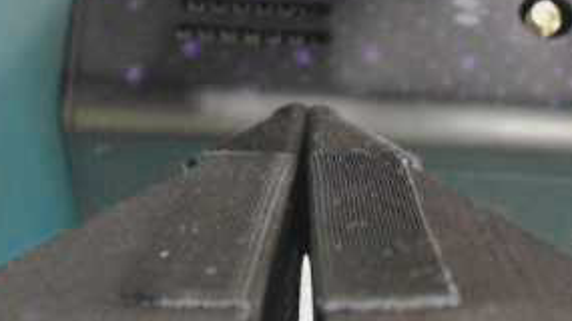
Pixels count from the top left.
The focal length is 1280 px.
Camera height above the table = 40.1cm
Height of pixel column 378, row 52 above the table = 19.6cm
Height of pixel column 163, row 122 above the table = 19.1cm
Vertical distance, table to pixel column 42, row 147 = 0.0cm
